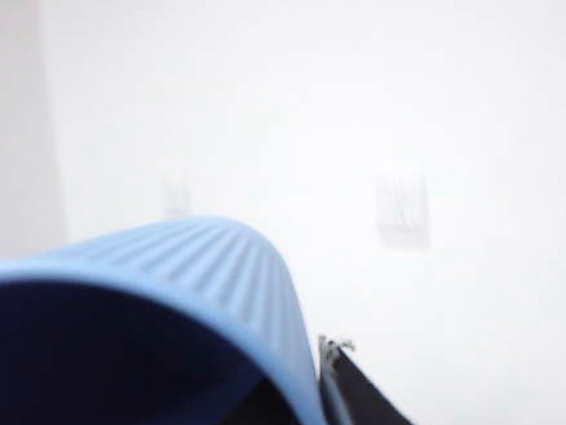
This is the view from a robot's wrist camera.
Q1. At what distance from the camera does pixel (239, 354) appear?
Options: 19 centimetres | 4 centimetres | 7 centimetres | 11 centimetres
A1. 19 centimetres

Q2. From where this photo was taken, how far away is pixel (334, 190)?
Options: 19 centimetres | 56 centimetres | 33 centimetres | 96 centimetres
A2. 96 centimetres

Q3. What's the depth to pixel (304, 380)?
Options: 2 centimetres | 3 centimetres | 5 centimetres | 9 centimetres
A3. 9 centimetres

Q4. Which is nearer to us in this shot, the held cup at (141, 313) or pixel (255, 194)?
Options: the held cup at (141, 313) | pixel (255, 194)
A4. the held cup at (141, 313)

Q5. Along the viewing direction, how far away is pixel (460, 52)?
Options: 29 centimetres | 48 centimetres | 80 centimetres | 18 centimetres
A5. 80 centimetres

